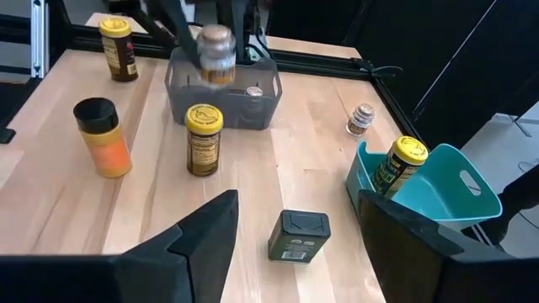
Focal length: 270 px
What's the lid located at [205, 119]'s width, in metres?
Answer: 0.048
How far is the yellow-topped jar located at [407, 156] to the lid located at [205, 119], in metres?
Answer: 0.284
